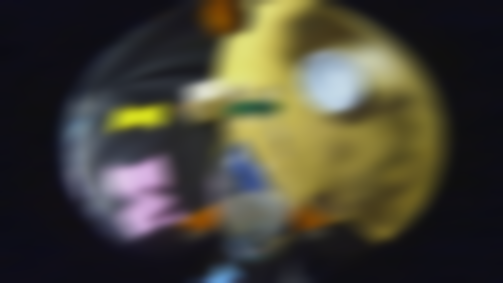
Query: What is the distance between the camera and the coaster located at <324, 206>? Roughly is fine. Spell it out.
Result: Twenty-one centimetres.
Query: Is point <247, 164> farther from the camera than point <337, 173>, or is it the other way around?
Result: Point <337, 173>.
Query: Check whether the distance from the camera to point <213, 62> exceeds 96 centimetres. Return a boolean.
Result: False
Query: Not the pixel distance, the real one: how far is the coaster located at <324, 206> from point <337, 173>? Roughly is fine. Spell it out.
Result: Eleven centimetres.
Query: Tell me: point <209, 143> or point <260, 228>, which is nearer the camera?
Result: Point <260, 228>.
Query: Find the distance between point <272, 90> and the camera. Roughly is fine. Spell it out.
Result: Eight centimetres.
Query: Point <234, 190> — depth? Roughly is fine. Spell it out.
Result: Seven centimetres.
